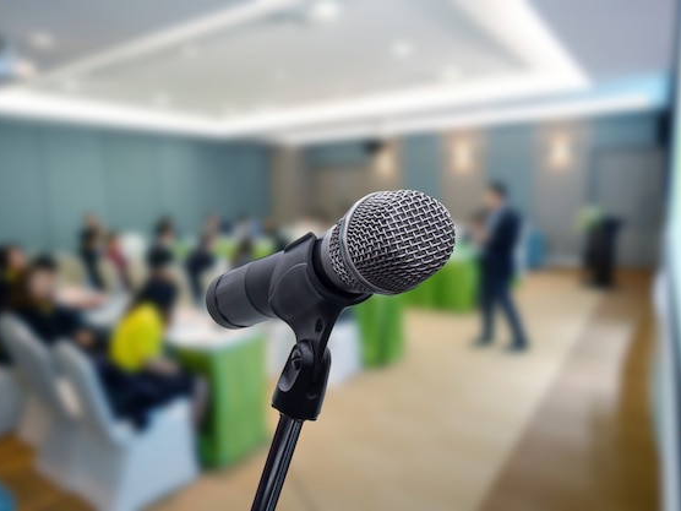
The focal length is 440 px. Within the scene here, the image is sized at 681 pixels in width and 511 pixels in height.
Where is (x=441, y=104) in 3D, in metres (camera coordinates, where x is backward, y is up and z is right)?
(-6.63, 2.25, 1.51)

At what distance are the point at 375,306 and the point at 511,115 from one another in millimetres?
6038

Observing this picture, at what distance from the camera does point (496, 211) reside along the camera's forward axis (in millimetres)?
3914

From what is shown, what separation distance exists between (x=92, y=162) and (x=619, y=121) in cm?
972

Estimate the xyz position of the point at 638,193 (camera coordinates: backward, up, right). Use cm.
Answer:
(-817, 114, 546)

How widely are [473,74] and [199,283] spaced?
14.6 feet

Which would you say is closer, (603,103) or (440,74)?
(440,74)

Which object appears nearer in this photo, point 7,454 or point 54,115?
point 7,454

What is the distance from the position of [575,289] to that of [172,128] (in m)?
7.68

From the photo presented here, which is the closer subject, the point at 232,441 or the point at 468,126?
the point at 232,441

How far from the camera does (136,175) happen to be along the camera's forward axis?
28.9ft

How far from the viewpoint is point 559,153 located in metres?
8.64

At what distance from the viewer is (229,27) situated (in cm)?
373

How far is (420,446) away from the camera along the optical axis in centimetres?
227

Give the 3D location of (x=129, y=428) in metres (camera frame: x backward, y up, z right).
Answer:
(-2.01, -0.79, -0.97)

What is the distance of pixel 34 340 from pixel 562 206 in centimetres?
888

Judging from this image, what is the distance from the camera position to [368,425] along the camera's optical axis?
2371mm

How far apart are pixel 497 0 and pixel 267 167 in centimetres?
849

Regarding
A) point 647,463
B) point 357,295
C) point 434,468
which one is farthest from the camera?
point 647,463

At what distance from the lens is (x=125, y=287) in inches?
192

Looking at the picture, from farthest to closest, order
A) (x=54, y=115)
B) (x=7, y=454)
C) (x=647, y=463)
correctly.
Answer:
(x=54, y=115)
(x=7, y=454)
(x=647, y=463)

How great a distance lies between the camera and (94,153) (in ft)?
26.8

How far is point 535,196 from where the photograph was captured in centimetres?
892
